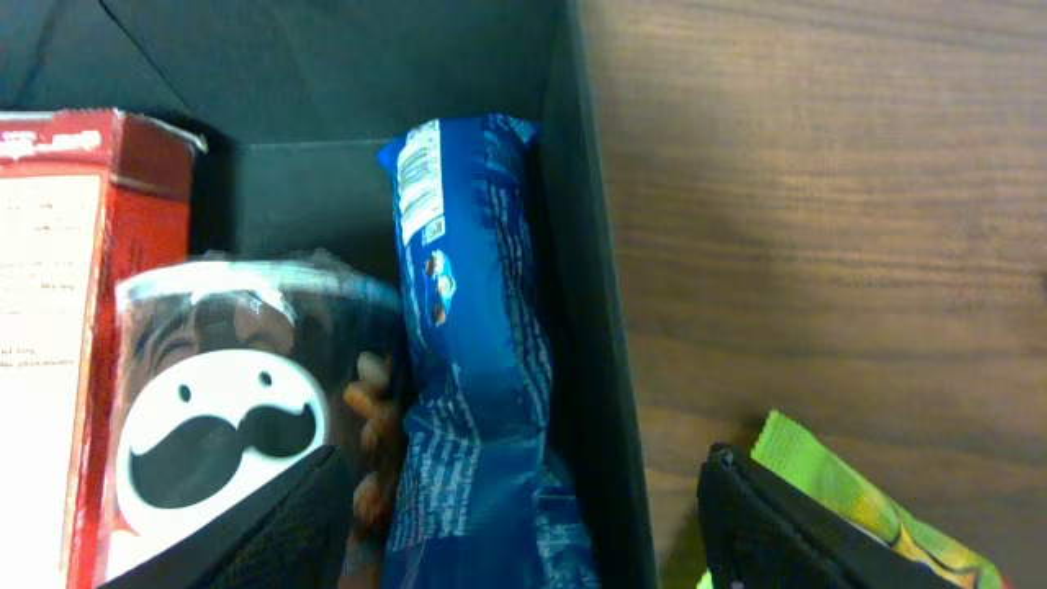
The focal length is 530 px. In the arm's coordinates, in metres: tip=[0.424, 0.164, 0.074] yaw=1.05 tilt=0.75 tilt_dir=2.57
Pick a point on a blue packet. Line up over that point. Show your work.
Blue packet: pixel (467, 328)
Going straight down, the gripper lands at: (513, 484)
Error right in the picture ≈ -0.010 m
Error up in the picture ≈ 0.034 m
Picture right, in the arm's axes = (cos(yaw), sin(yaw)) = (cos(1.05), sin(1.05)) = (0.498, 0.867)
Picture up, in the arm's axes = (-sin(yaw), cos(yaw)) = (-0.867, 0.498)
Move = error right × picture right + error up × picture up = -0.010 × (0.498, 0.867) + 0.034 × (-0.867, 0.498) = (-0.034, 0.008) m
New position = tip + move = (0.424, 0.164) + (-0.034, 0.008) = (0.390, 0.172) m
Length of the move = √((-0.034)² + 0.008²) = 0.035 m
Already lined up (within 0.02 m)? 0.035 ≥ 0.02, so no
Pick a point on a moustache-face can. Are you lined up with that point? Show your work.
Moustache-face can: pixel (215, 427)
Going straight down, the gripper lands at: (513, 484)
Error right in the picture ≈ -0.059 m
Error up in the picture ≈ 0.011 m
Picture right, in the arm's axes = (cos(yaw), sin(yaw)) = (cos(1.05), sin(1.05)) = (0.498, 0.867)
Picture up, in the arm's axes = (-sin(yaw), cos(yaw)) = (-0.867, 0.498)
Move = error right × picture right + error up × picture up = -0.059 × (0.498, 0.867) + 0.011 × (-0.867, 0.498) = (-0.039, -0.046) m
New position = tip + move = (0.424, 0.164) + (-0.039, -0.046) = (0.385, 0.118) m
Length of the move = √((-0.039)² + (-0.046)²) = 0.060 m
Lined up (within 0.02 m)? 0.060 ≥ 0.02, so no
